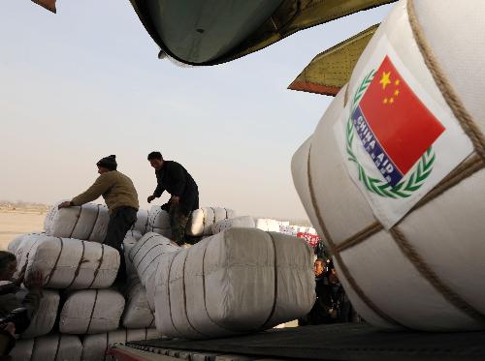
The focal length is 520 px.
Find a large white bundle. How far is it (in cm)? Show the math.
Pixel: (233, 285)
Endpoints: (155, 302), (310, 267)
Size in the image = √((310 - 155)² + (302 - 267)²) = 159 px
Physical size ≈ 96.3 cm
Distance from the camera = focal length · physical size / size in the image = 520 · 96.3 / 159 = 314.9 cm
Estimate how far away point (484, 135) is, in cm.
207.8
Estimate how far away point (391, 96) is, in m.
2.257
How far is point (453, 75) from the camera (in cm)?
213.1
